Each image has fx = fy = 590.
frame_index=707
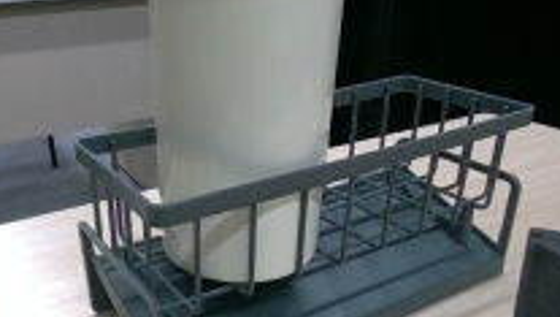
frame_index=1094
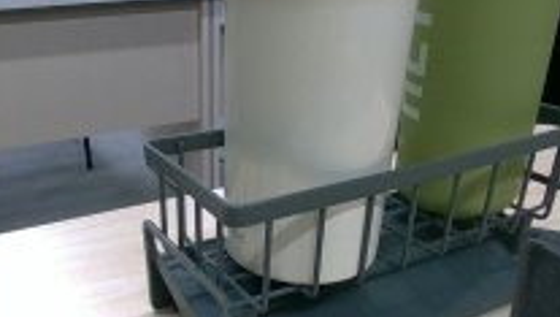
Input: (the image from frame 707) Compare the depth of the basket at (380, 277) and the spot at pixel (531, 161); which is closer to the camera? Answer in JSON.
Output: {"value": "basket at (380, 277)"}
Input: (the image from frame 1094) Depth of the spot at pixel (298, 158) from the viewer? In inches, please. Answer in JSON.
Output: {"value_in": 10.0}
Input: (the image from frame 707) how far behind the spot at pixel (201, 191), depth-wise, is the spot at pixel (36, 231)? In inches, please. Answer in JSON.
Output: {"value_in": 5.9}
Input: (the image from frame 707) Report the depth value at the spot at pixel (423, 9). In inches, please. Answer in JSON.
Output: {"value_in": 62.2}
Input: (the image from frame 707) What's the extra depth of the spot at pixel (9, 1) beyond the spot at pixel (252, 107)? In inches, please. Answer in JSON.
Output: {"value_in": 43.3}
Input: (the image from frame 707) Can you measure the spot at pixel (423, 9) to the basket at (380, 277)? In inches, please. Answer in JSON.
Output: {"value_in": 53.4}
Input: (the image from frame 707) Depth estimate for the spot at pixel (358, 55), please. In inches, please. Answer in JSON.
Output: {"value_in": 65.0}
